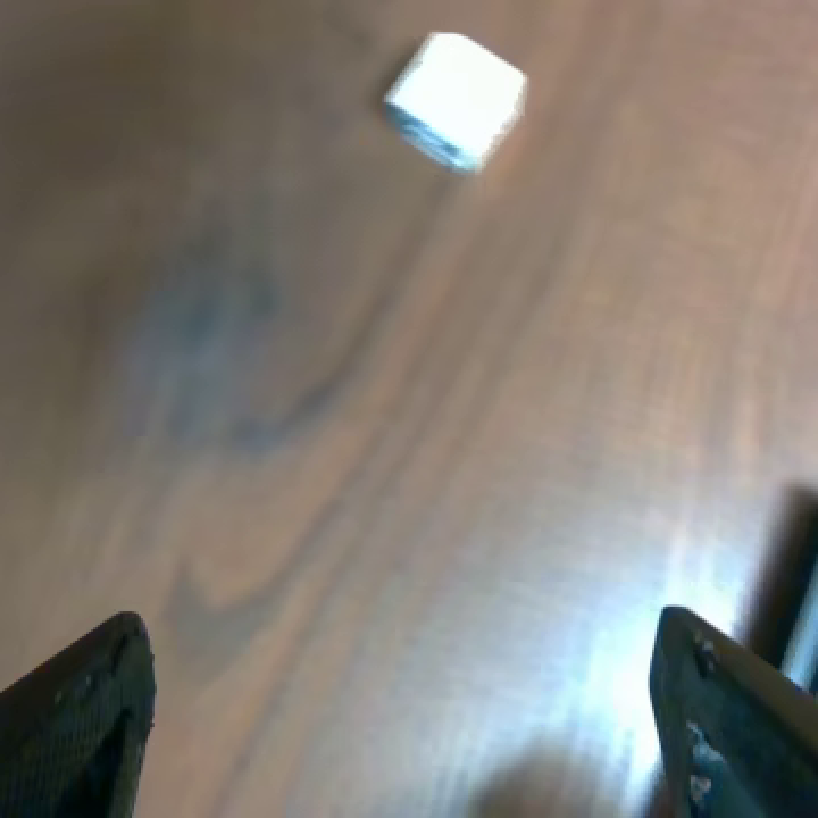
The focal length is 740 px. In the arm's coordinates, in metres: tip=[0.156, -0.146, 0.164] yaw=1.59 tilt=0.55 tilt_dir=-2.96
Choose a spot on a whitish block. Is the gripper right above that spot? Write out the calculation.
Whitish block: pixel (453, 101)
Spot straight below the gripper: (438, 554)
Gap right in the image ≈ 0.008 m
Gap up in the image ≈ 0.154 m
Image right, in the arm's axes = (cos(yaw), sin(yaw)) = (cos(1.59), sin(1.59)) = (-0.019, 1.000)
Image up, in the arm's axes = (-sin(yaw), cos(yaw)) = (-1.000, -0.019)
Move = gap right * image right + gap up * image up = 0.008 * (-0.019, 1.000) + 0.154 * (-1.000, -0.019) = (-0.154, 0.005) m
New position = tip + move = (0.156, -0.146) + (-0.154, 0.005) = (0.002, -0.141) m
Distance to move = sqrt((-0.154)^2 + 0.005^2) = 0.154 m
Lined up (within 0.02 m)? 0.154 >= 0.02, so no
